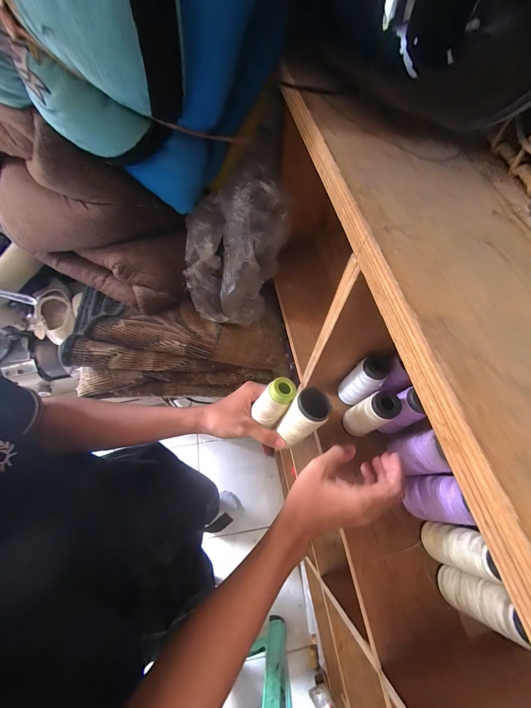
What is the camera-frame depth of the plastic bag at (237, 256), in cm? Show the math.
Edge pixels: (249, 172), (201, 317)
Physical size across the line of sight ≈ 25.3 cm
Apparent size = √((249 - 201)² + (317 - 172)²) = 153 px
Focal length ≈ 270 px
Distance = focal length · physical size / apparent size = 270 · 25.3 / 153 = 44.6 cm
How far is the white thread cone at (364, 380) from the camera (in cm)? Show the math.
Edge pixels: (387, 355), (342, 403)
Physical size across the line of sight ≈ 8.8 cm
Apparent size = √((387 - 342)² + (403 - 355)²) = 66 px
Distance = focal length · physical size / apparent size = 270 · 8.8 / 66 = 36.0 cm
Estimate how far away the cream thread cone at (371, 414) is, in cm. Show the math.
Edge pixels: (345, 430), (398, 398)
Physical size across the line of sight ≈ 8.0 cm
Apparent size = √((398 - 345)² + (430 - 398)²) = 62 px
Distance = focal length · physical size / apparent size = 270 · 8.0 / 62 = 34.8 cm
